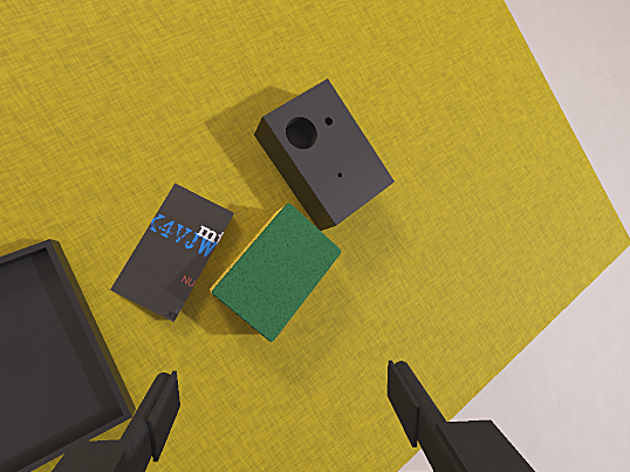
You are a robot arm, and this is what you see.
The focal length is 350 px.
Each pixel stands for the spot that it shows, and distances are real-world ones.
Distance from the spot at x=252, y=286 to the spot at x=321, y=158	12.6 cm
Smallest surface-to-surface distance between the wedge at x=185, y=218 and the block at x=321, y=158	6.1 cm
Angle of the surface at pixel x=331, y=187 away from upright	90°
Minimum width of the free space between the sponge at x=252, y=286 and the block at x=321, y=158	1.2 cm
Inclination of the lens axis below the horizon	69°
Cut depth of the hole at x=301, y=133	2.3 cm
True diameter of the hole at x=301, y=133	2.9 cm
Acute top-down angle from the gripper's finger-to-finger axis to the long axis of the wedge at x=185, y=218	60°
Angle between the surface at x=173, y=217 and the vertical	78°
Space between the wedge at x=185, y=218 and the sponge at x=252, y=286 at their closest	1.3 cm
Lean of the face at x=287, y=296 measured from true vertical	90°
